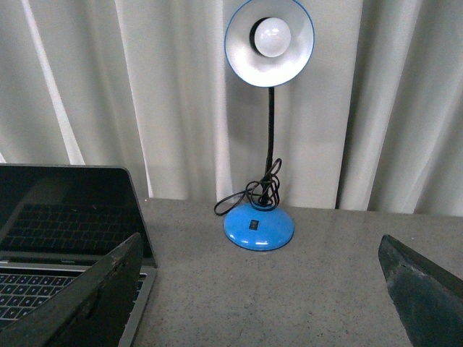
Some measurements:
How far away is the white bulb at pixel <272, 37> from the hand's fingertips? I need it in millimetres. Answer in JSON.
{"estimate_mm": 342}

